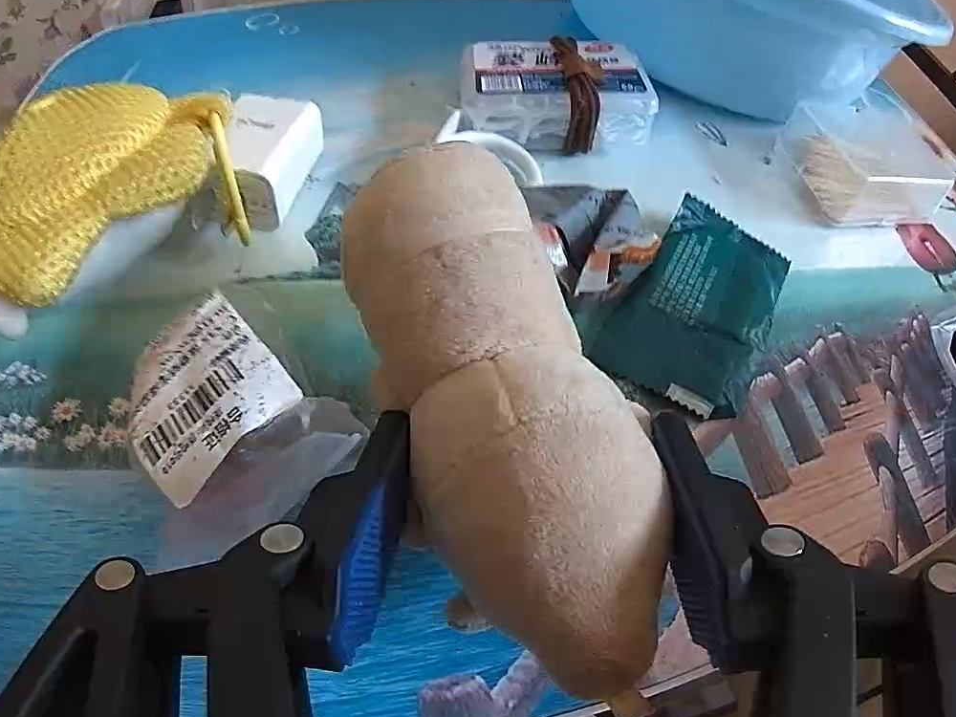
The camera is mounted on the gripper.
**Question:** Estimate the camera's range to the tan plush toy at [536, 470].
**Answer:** 86mm.

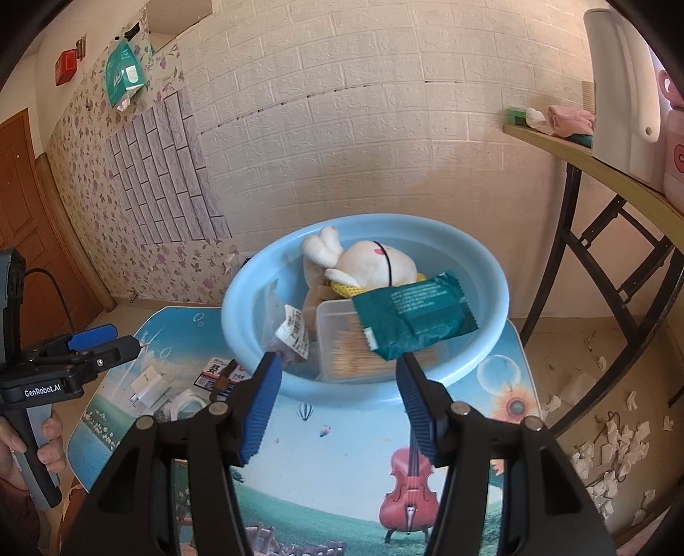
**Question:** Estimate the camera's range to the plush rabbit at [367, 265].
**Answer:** 232mm.

